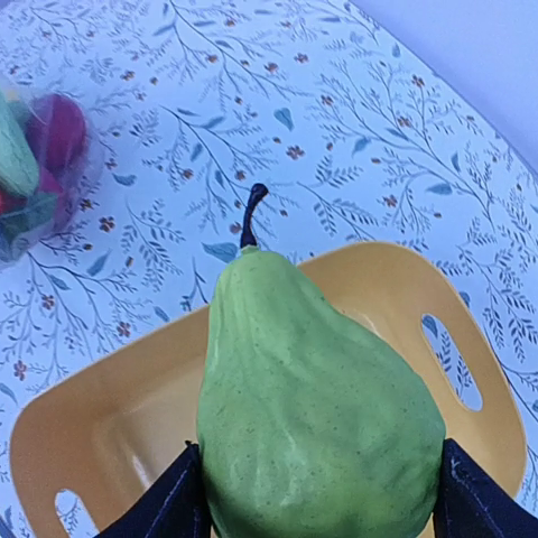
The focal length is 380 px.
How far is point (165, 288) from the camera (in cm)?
32.0
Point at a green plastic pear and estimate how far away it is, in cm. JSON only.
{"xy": [321, 428], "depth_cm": 7.0}
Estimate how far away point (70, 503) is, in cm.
25.1
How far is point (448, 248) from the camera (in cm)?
36.4
